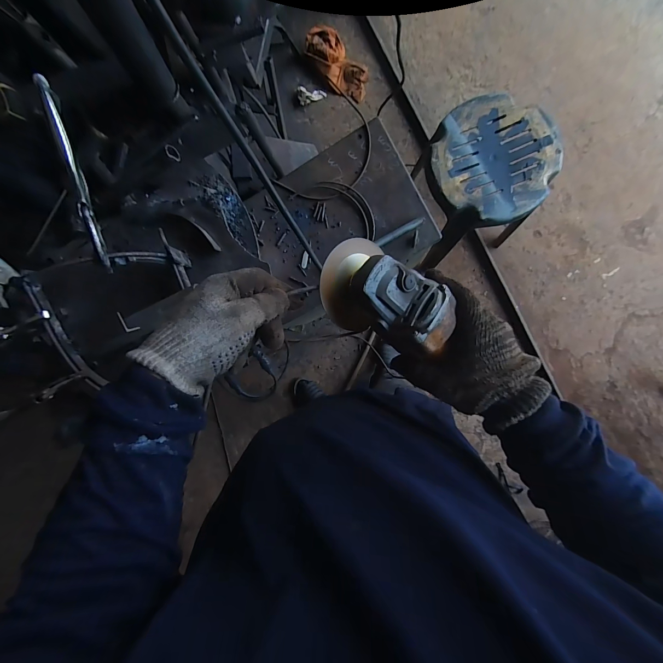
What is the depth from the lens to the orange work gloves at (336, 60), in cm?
124.0
